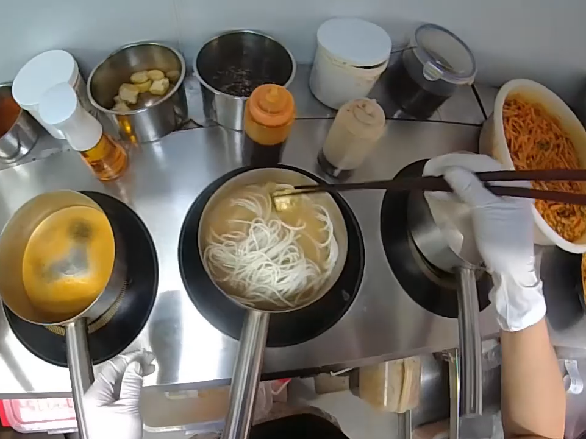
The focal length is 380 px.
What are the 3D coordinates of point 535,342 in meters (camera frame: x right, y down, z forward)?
(0.243, 0.102, 0.296)

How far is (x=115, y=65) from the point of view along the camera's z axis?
55.5 cm

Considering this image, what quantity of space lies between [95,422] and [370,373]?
3.233 ft

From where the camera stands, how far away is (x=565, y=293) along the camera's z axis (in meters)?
0.64

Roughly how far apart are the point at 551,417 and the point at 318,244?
0.40 metres

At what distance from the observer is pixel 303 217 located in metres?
0.58

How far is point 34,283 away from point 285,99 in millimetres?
475

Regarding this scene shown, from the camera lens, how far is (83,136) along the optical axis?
0.44 metres

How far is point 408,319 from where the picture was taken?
125.3cm

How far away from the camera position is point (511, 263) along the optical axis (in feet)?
0.90

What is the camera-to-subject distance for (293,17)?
2.112 ft

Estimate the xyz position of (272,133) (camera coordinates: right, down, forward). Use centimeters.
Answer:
(-2.6, -11.9, 51.1)

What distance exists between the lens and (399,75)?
0.70 m

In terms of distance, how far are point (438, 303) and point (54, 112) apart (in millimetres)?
674

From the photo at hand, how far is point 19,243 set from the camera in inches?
19.23

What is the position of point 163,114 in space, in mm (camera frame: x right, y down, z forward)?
(-205, -182, 582)
